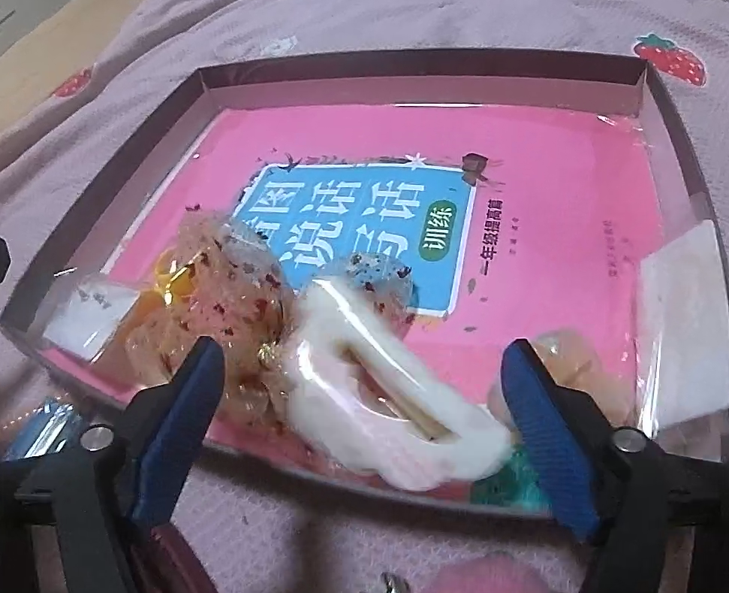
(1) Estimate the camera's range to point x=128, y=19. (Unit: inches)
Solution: It's roughly 20.2 inches from the lens.
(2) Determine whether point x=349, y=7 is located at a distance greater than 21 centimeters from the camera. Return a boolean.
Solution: true
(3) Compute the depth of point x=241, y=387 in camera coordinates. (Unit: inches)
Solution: Approximately 5.8 inches.
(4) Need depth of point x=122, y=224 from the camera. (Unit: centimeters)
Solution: 25.1 centimeters.
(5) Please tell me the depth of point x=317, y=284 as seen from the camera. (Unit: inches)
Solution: I'd say 5.5 inches.
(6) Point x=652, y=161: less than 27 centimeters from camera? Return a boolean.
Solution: true
